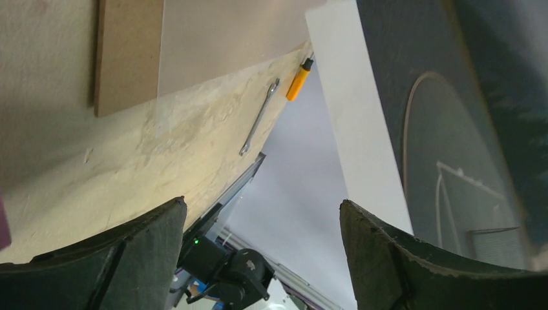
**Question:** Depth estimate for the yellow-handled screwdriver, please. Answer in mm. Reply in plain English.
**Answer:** 465 millimeters, roughly.

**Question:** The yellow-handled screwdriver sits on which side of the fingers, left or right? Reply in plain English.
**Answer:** I'd say right.

